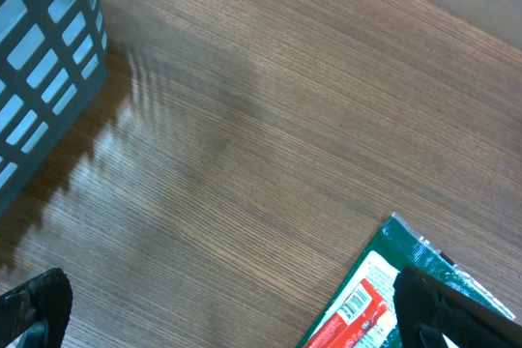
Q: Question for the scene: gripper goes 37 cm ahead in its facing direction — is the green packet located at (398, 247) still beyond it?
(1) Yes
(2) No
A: (2)
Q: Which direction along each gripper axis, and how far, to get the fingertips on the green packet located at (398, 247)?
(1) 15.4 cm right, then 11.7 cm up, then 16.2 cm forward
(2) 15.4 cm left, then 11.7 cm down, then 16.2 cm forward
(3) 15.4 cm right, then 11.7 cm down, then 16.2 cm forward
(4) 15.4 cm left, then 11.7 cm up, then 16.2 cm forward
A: (3)
